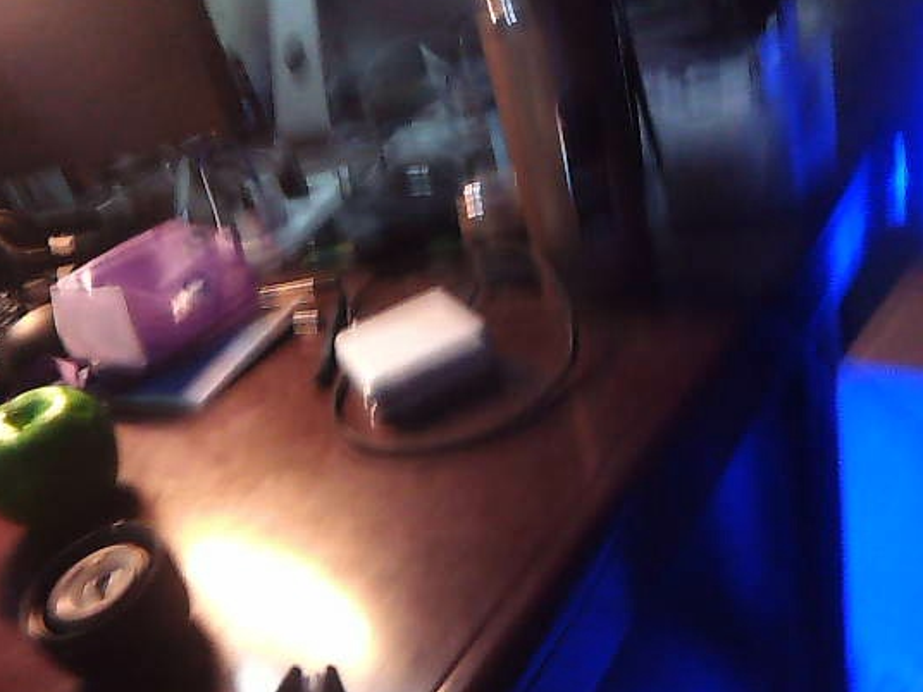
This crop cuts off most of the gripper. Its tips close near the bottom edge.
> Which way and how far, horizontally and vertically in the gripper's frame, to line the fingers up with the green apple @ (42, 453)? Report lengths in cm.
left: 18.2 cm, down: 17.6 cm
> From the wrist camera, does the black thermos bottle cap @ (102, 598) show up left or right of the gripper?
left
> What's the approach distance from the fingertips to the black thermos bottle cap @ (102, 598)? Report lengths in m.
approximately 0.159 m
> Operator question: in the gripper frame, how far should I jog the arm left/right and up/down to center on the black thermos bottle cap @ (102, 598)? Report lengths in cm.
left: 10.8 cm, down: 16.0 cm
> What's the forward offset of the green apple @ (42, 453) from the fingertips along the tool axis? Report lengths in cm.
approximately 27.5 cm
